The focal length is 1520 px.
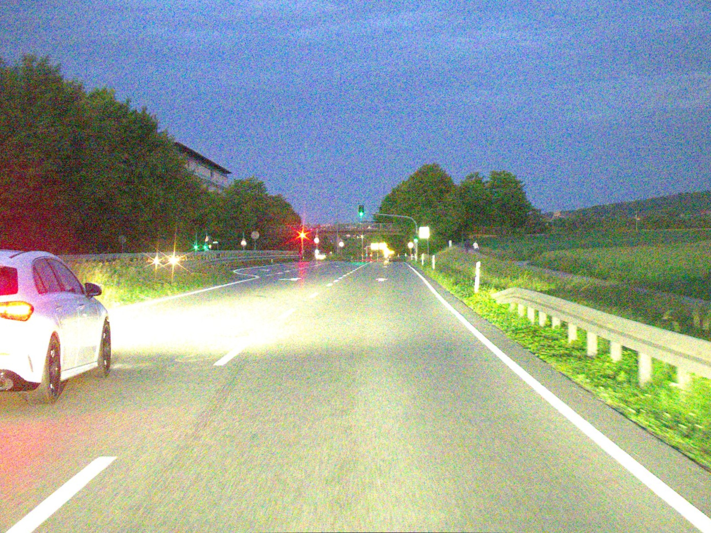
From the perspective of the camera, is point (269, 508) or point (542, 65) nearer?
point (269, 508)

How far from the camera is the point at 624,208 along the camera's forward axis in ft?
48.1

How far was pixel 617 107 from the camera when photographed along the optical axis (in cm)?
1457

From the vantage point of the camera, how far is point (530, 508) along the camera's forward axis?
28.6ft

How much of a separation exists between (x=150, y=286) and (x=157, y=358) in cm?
2369

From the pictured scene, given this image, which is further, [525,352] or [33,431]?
[525,352]

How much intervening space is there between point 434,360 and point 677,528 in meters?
11.5

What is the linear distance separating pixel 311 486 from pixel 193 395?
5464mm

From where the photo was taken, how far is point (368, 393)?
601 inches

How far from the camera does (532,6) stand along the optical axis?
48.0 feet

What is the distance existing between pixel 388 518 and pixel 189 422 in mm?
4612

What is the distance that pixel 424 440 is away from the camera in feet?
38.4

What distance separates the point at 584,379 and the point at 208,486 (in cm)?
870

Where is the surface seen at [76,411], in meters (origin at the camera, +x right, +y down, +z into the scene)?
(-2.46, 1.27, 13.44)

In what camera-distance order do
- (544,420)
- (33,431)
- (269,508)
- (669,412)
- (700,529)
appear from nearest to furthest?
(700,529) < (269,508) < (33,431) < (544,420) < (669,412)

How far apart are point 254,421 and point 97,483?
339cm

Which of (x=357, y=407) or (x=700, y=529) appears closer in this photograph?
(x=700, y=529)

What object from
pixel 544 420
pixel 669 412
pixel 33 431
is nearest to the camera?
pixel 33 431

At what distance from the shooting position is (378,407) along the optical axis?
14.1 metres

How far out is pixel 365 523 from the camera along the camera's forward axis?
8290mm

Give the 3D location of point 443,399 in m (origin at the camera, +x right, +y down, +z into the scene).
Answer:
(0.86, 1.28, 14.80)

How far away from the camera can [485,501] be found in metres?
8.99

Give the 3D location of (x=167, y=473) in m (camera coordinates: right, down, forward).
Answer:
(-1.23, 1.35, 9.98)
